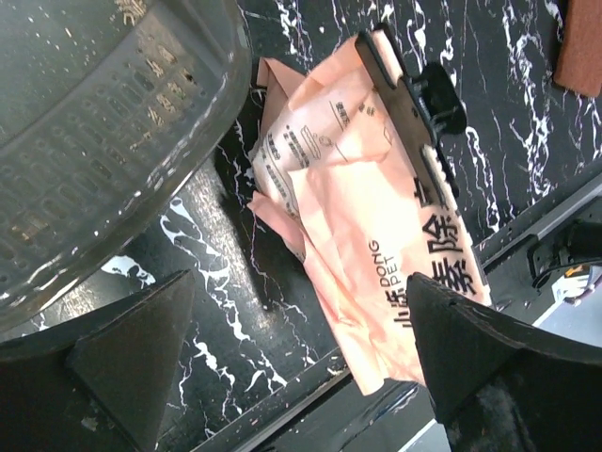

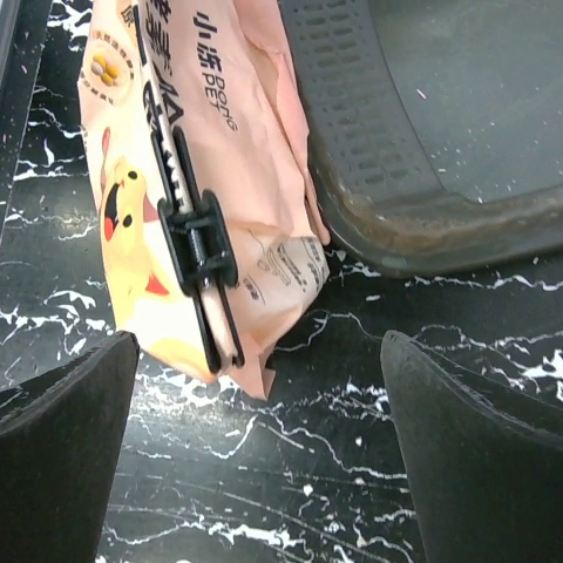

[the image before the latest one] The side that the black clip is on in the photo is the right.
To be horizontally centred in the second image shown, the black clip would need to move right.
